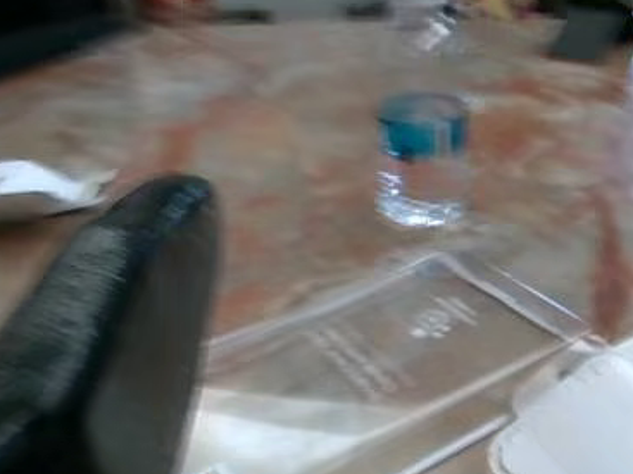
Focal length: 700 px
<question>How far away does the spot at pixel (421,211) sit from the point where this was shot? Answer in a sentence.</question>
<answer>Its depth is about 376 millimeters.</answer>
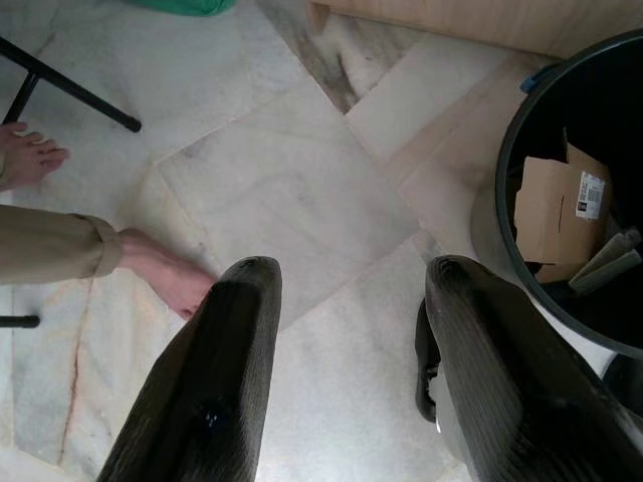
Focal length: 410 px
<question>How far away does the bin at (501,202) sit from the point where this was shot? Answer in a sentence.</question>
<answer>Its depth is about 370 millimeters.</answer>
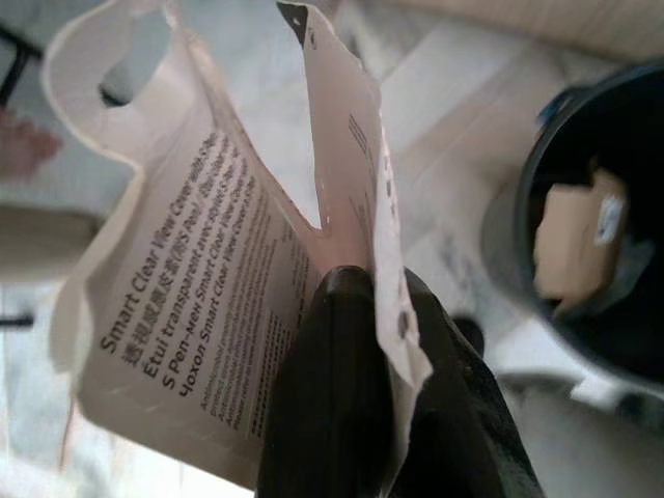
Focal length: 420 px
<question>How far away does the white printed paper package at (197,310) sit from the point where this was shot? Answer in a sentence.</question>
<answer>Its depth is about 74 millimeters.</answer>
